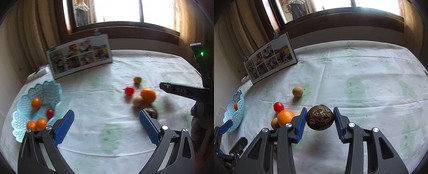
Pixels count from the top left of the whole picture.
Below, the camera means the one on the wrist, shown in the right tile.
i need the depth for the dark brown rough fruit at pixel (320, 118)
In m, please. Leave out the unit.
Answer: 0.102
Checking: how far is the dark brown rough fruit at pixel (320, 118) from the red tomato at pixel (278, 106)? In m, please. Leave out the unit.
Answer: 0.114
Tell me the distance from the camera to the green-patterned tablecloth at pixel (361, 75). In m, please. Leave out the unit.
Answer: 0.187
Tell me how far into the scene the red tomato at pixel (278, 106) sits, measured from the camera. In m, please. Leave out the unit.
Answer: 0.166
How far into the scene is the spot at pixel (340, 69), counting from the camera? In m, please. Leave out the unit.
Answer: 0.218
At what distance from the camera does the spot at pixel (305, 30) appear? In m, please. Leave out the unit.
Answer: 0.543
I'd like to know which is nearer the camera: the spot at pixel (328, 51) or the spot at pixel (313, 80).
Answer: spot at pixel (313, 80)
